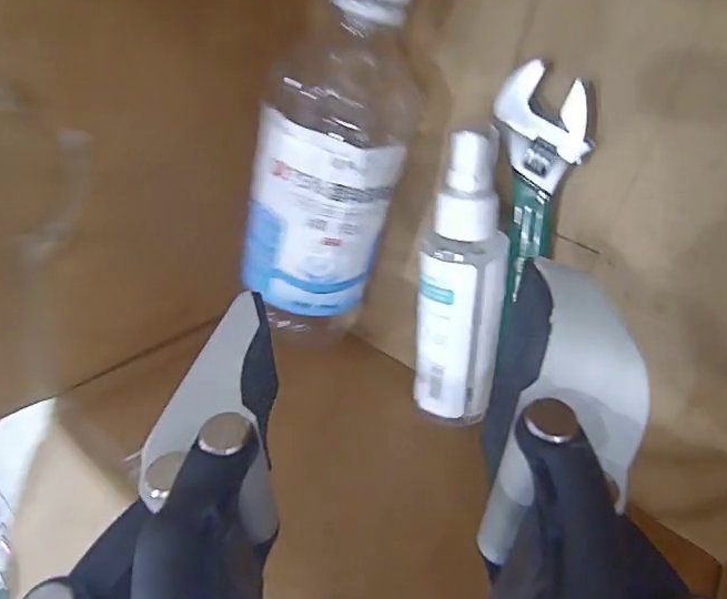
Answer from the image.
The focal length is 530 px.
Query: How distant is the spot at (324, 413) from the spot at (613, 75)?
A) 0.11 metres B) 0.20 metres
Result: B
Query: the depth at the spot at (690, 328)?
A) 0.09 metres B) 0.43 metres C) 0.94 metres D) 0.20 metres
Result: D
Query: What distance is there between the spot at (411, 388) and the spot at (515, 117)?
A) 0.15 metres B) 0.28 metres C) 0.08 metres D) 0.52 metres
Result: A
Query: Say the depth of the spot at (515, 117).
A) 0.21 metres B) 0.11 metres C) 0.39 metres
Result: A
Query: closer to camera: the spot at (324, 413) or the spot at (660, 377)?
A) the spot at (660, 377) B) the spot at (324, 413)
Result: A
